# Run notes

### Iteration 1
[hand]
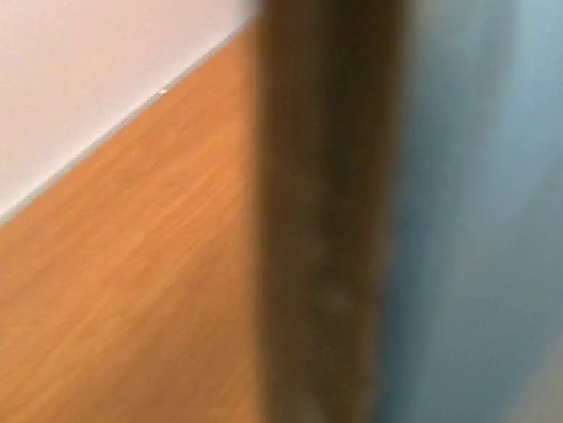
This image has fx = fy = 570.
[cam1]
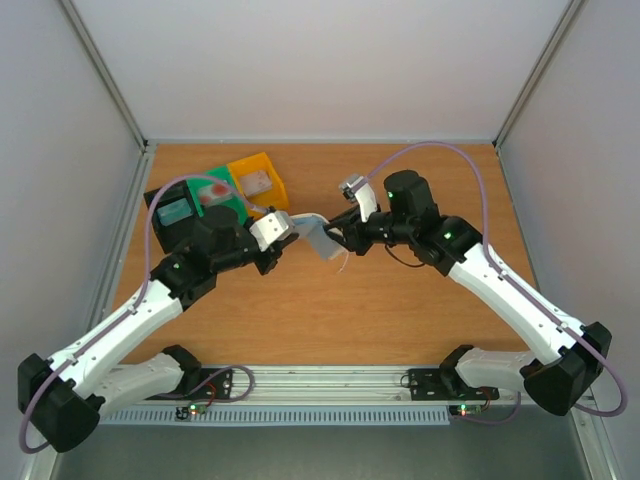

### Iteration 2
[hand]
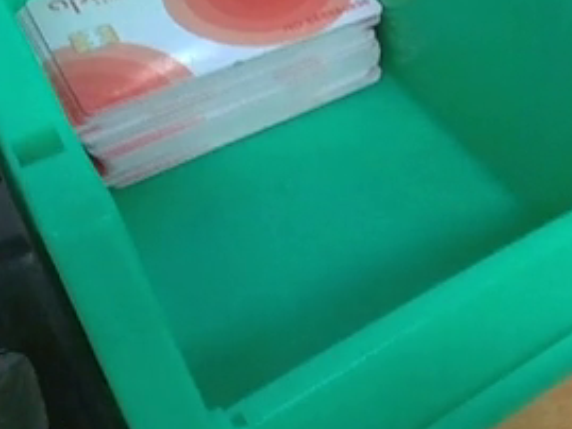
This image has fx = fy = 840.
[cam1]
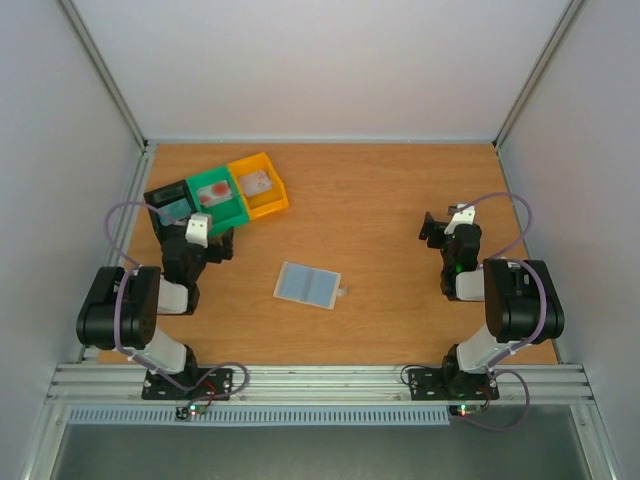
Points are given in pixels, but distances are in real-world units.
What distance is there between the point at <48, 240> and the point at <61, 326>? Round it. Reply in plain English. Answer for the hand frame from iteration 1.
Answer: About 11 centimeters.
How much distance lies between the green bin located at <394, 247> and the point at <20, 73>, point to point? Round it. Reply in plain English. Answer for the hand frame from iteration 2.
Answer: roughly 10 centimeters
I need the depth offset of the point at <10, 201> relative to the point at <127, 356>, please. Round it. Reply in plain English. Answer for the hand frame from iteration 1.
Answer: The point at <10, 201> sits 18 centimeters further back.
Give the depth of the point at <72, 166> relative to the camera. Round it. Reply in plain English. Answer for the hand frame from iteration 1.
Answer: 64 centimeters.
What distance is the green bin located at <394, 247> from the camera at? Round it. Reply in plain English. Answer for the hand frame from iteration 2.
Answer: I'd estimate 21 centimeters.
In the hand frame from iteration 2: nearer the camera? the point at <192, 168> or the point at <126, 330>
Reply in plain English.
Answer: The point at <126, 330> is closer to the camera.
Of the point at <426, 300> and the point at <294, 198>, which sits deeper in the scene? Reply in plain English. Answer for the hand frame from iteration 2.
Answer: My answer is the point at <294, 198>.
